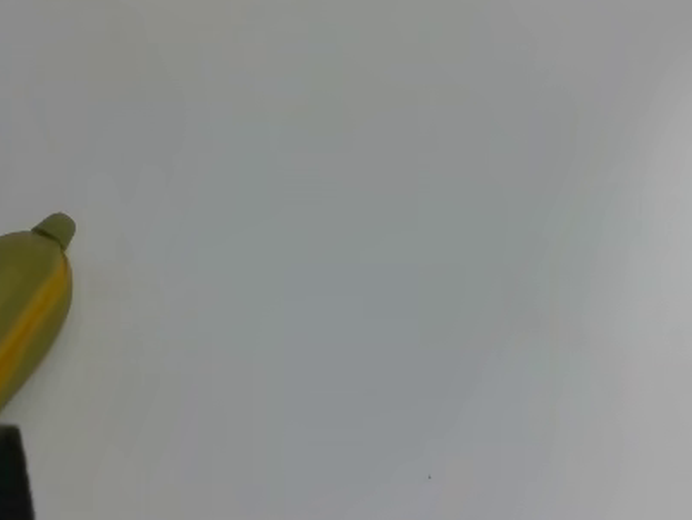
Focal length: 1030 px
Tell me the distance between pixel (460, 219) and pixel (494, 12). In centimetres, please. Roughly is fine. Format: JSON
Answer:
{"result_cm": 17}
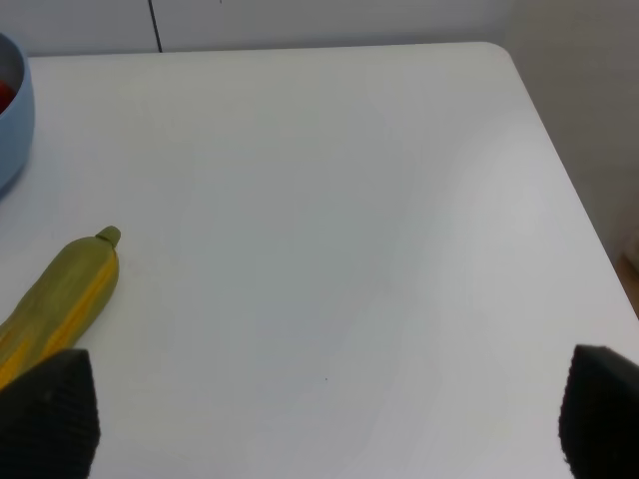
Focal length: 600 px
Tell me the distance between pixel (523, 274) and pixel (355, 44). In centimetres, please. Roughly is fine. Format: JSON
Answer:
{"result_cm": 37}
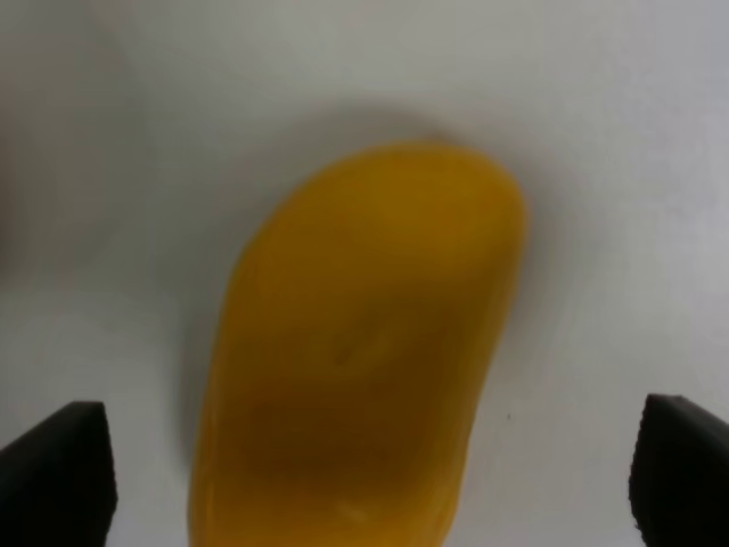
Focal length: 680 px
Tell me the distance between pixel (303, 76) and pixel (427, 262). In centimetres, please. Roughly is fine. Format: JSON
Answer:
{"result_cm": 5}
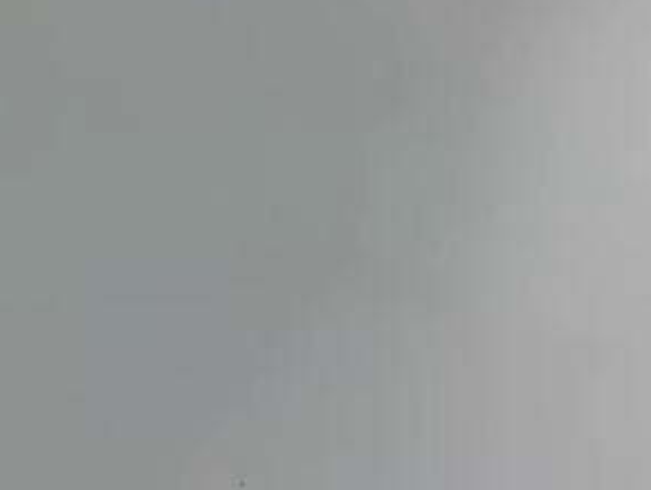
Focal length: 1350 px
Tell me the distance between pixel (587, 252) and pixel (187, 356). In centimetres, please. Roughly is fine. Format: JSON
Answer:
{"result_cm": 15}
